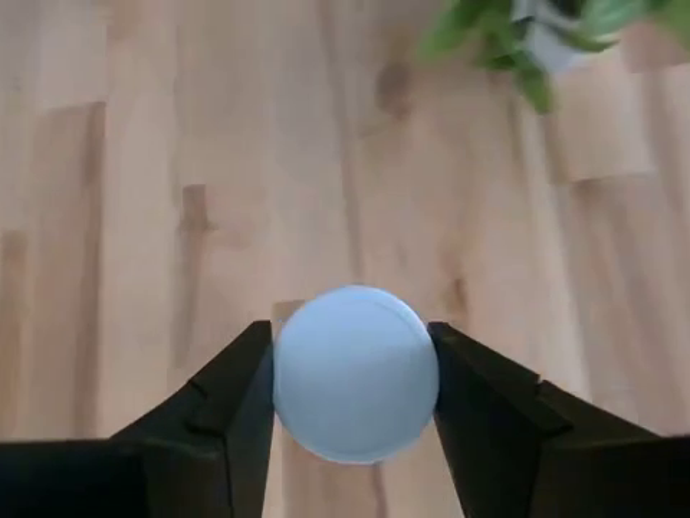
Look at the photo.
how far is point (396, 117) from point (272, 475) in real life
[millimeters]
Approximately 174 millimeters.
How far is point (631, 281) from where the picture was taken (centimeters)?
About 20.3 centimeters from the camera.
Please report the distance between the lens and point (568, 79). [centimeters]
22.8 centimeters from the camera.
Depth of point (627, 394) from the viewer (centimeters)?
Somewhere near 19.3 centimeters.
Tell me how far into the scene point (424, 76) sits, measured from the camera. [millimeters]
Roughly 235 millimeters.
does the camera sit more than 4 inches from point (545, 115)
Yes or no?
Yes.
